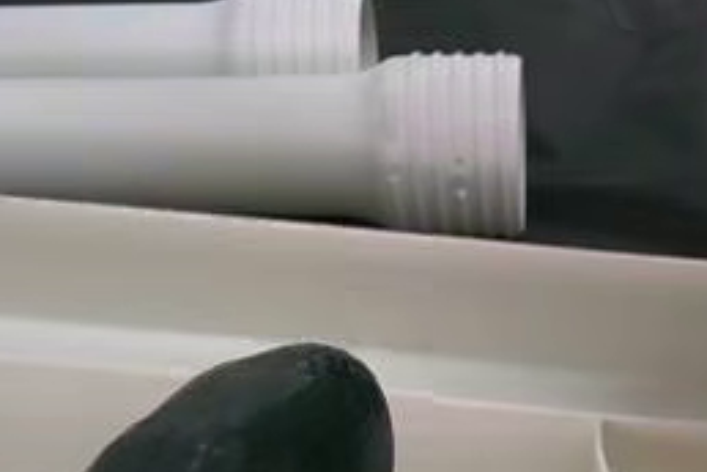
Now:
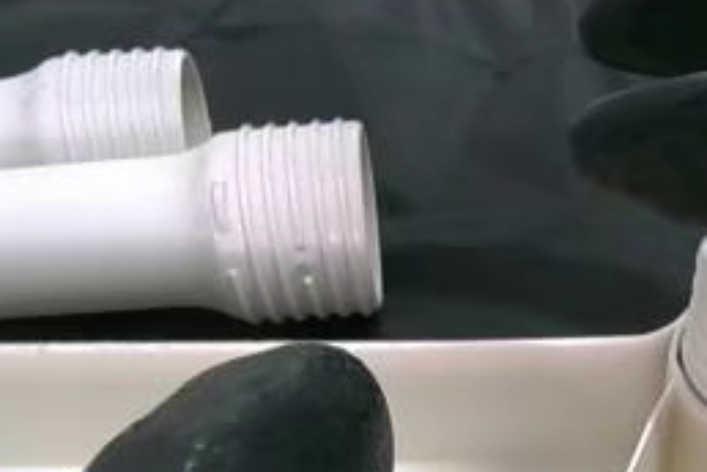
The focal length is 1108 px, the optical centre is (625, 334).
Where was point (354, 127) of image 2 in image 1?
[515, 61]
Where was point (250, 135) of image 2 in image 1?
[421, 61]
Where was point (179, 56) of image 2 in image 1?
out of view
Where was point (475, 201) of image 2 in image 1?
[616, 150]
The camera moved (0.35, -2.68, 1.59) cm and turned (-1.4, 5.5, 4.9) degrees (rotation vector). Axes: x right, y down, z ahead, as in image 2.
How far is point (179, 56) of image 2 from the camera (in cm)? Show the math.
In image 1: out of view, so can't triangulate
Estimated depth ≈ 31.3 cm
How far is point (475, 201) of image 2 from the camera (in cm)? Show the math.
In image 1: (616, 150)
Lens distortion: small
Corrected for the turn = (616, 150) rotated by (1.4, -5.5, -4.9) degrees = (492, 127)
Parallax in y = 127 - 201 = -74 px
Pixels from centre = 127 - 334 = -207 px
Depth = (focal length * move down - pixels from centre * move ahead) / parallax = (1108 * (-2.68) - (-207) * 1.59) / (-74) = (-2969.44 - (-329.13)) / (-74) = -2640.31 / (-74) = 35.7 cm
